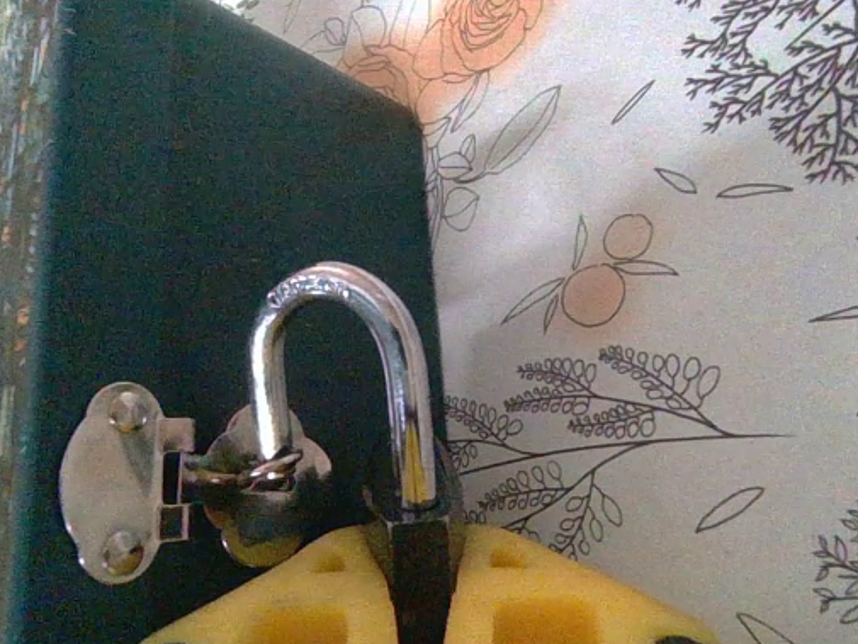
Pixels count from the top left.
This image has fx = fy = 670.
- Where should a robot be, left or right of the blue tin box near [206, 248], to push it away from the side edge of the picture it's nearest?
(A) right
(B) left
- B
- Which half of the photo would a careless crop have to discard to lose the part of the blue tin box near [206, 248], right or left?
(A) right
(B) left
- B
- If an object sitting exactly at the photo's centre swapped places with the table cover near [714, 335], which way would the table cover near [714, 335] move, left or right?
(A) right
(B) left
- B
